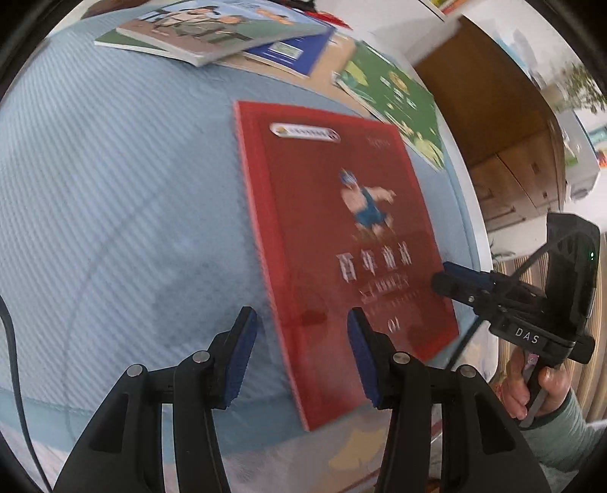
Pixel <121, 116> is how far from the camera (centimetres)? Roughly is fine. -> 10 cm
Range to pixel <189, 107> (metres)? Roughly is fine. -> 0.13 m
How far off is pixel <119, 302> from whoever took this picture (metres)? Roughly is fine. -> 0.09 m
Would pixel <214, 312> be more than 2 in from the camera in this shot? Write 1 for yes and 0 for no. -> 1
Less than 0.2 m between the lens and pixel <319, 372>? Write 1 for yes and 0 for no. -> 1
